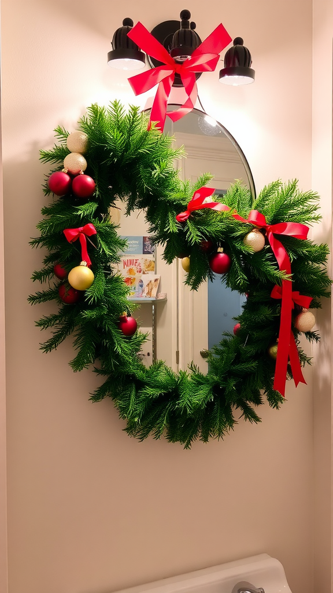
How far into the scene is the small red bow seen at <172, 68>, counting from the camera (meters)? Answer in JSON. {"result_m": 1.72}
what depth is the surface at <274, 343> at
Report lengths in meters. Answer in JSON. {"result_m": 1.83}
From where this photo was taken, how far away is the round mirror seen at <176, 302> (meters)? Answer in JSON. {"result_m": 1.82}
